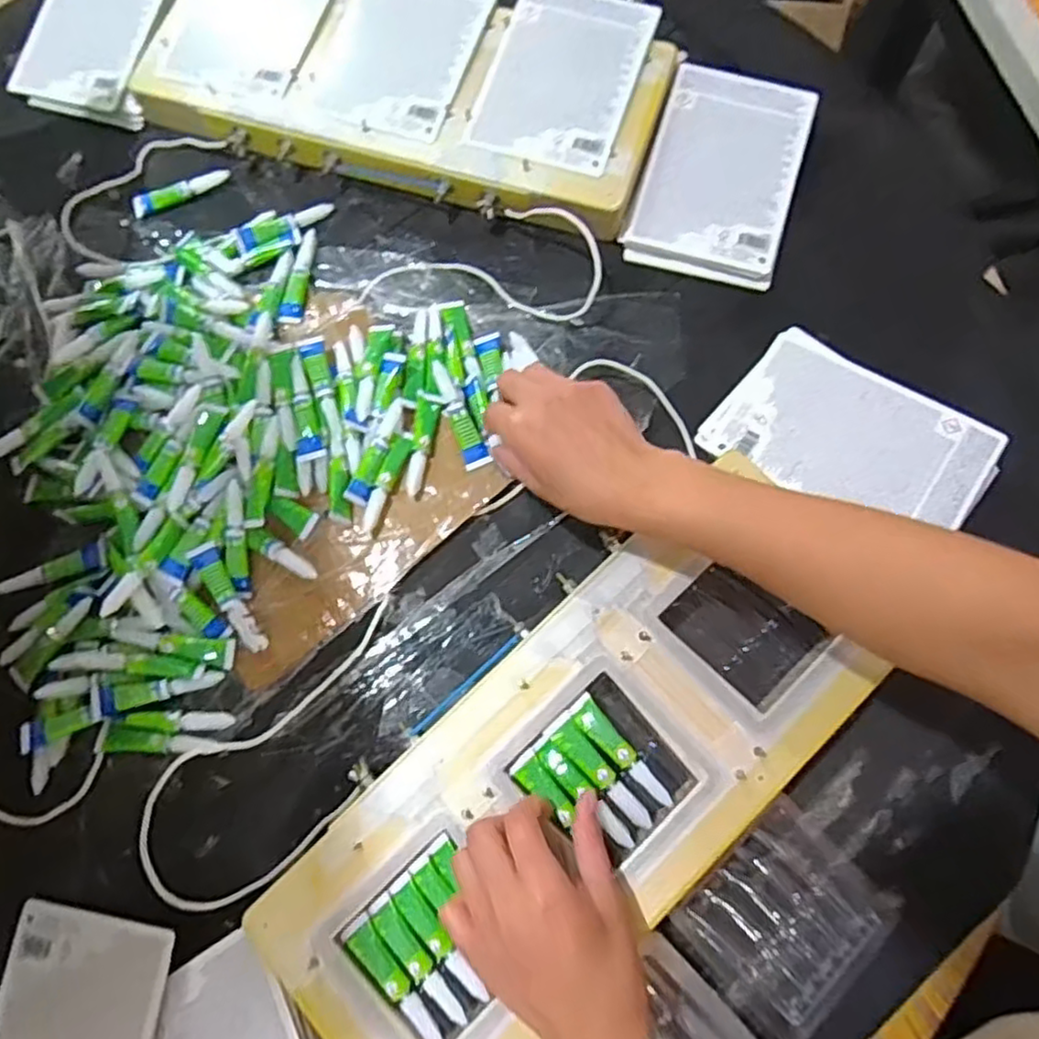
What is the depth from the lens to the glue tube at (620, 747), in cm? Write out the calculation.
Opposite edges: (578, 702), (665, 807)
Physical span across the line of sight ≈ 8.4 cm
Span in the image = sqrt((665 - 578)^2 + (807 - 702)^2) = 136 px
Focal length ≈ 700 px
Depth = focal length * physical span / span in the image = 700 * 8.4 / 136 = 43.2 cm
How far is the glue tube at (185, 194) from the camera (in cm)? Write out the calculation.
Opposite edges: (132, 209), (230, 177)
Physical span across the line of sight ≈ 8.6 cm
Span in the image = sqrt((230 - 132)^2 + (209 - 177)^2) = 103 px
Depth = focal length * physical span / span in the image = 700 * 8.6 / 103 = 58.4 cm
